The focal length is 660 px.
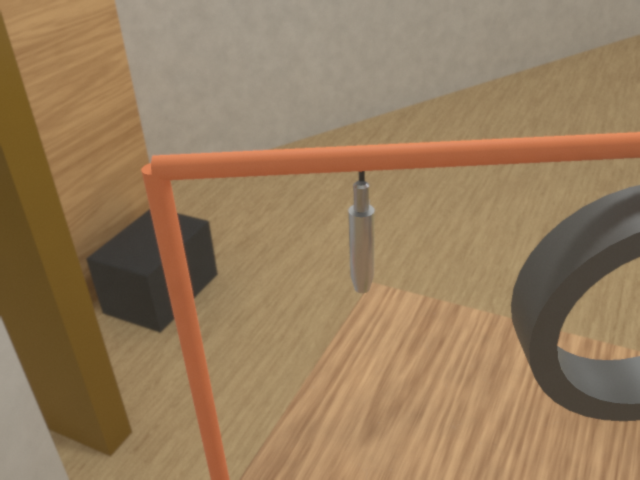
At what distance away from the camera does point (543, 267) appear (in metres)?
0.233

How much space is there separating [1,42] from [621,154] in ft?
3.802

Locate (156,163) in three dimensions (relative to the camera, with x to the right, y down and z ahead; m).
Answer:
(-0.054, -0.025, 0.218)

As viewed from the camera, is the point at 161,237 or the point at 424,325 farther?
the point at 424,325

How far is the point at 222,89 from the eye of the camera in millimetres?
2792

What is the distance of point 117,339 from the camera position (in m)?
2.030

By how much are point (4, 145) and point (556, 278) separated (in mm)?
1166

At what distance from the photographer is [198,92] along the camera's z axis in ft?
8.988

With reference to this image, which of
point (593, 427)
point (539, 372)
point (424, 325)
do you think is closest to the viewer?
point (539, 372)

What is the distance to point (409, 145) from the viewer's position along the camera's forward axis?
21.8 centimetres

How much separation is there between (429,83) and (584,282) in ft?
10.910

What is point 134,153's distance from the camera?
2197 mm

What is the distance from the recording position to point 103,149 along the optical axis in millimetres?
2062

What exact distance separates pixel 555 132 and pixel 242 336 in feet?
6.180

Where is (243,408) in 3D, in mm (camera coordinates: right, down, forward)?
(-207, 456, 1780)

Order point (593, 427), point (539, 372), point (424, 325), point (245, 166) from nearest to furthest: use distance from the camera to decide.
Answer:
point (245, 166)
point (539, 372)
point (593, 427)
point (424, 325)

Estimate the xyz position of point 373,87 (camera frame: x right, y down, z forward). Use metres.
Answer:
(0.262, -0.747, 3.223)

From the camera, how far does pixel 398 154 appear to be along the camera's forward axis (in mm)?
217

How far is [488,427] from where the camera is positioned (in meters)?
0.553

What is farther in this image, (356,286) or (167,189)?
(356,286)

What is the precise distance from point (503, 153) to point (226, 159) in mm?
91

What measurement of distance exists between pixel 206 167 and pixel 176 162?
10mm
